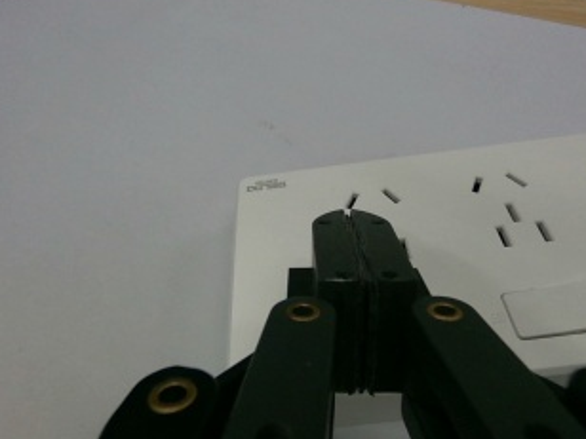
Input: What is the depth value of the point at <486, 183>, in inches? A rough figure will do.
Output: Around 6 in.
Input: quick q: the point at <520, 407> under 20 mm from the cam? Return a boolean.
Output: false
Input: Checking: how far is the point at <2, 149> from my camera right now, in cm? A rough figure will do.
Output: About 24 cm.
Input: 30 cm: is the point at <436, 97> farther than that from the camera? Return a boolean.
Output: false
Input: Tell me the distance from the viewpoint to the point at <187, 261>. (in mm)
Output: Close to 169 mm.
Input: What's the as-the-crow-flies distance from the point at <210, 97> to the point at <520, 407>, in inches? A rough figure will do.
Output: Roughly 9 in.
